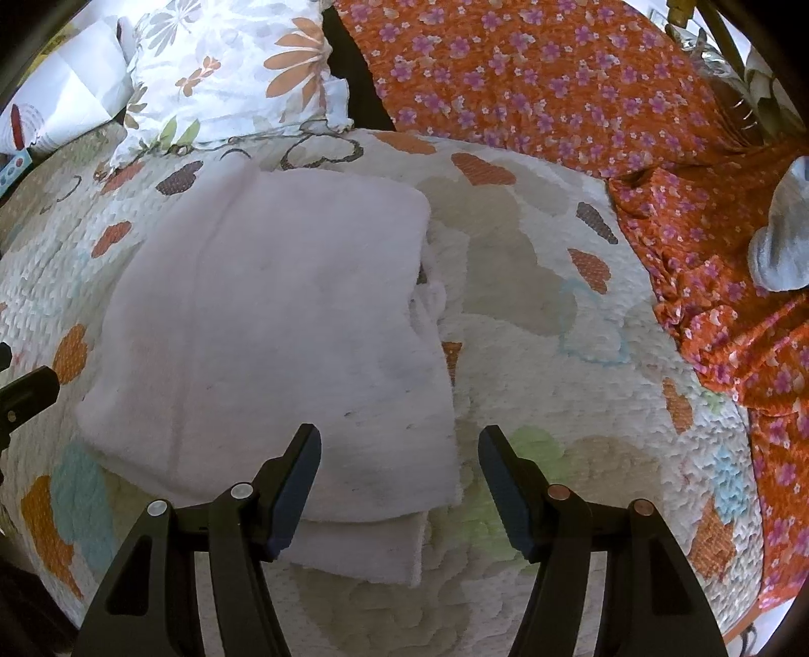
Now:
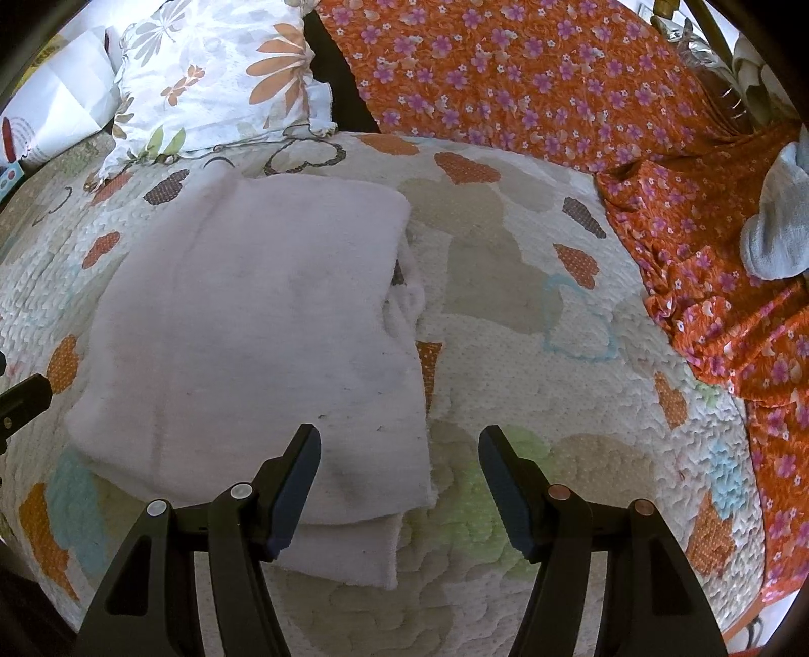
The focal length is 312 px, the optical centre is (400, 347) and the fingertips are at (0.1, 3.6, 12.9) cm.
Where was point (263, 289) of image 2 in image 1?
[286, 282]
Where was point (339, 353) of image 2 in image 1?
[365, 349]
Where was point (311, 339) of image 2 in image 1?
[337, 334]
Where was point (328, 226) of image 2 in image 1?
[351, 222]
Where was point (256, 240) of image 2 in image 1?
[278, 233]
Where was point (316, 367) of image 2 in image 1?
[342, 363]
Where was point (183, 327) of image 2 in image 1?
[204, 318]
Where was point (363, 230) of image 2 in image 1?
[386, 227]
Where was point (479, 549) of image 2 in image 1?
[497, 546]
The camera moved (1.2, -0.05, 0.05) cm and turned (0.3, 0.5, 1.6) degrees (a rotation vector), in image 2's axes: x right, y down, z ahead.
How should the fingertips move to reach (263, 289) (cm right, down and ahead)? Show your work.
In image 1: (286, 282)
Lens distortion: too large to triangulate
Estimated depth ≈ 16.1 cm
Right of the camera ≈ -7.7 cm
Down from the camera ≈ -3.3 cm
From the fingertips = (right, down, depth) - fingertips = (-7.7, -3.3, 16.1) - (0.1, 3.6, 12.9) = (-7.8, -6.9, 3.2) cm
Between the fingers? no
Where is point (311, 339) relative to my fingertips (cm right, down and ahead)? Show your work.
In image 1: (337, 334)
Lens distortion: too large to triangulate
Estimated depth ≈ 15.0 cm
Right of the camera = (x - centre x) × depth / focal length = (311 - 400) × 15.0 / 312 = -4.3 cm
Down from the camera = (y - centre y) × depth / focal length = (339 - 347) × 15.0 / 312 = -0.4 cm
From the fingertips = (right, down, depth) - fingertips = (-4.3, -0.4, 15.0) - (0.1, 3.6, 12.9) = (-4.4, -4.0, 2.1) cm
Between the fingers? no
